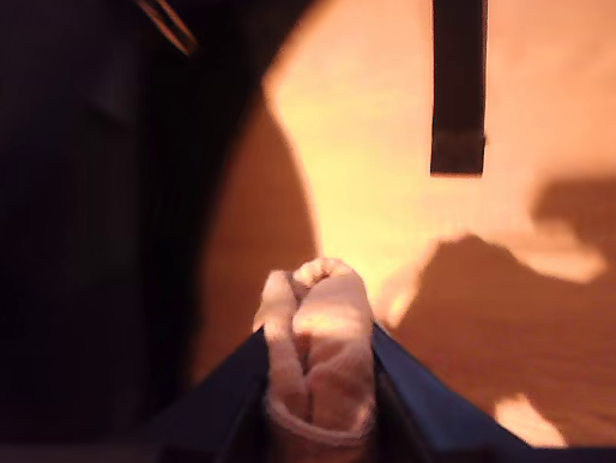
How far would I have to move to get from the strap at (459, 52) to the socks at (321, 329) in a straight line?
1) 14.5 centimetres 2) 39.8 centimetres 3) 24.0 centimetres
3
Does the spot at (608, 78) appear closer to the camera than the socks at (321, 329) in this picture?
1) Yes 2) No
2
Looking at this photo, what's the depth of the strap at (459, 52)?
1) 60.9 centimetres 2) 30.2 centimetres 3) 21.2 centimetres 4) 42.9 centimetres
2
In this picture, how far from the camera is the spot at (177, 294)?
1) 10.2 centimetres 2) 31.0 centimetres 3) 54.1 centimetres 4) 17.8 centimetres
2
